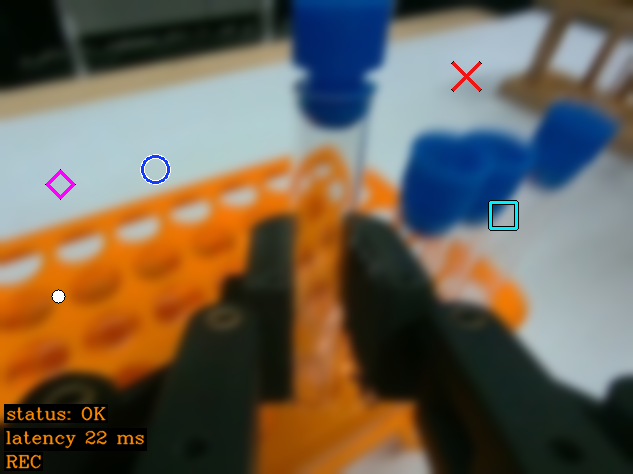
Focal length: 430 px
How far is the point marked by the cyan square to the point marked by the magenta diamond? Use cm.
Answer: 24.8
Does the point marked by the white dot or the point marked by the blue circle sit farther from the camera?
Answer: point marked by the blue circle
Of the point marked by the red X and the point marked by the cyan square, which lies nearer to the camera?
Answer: point marked by the cyan square
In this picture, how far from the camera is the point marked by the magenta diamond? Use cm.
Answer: 25.4
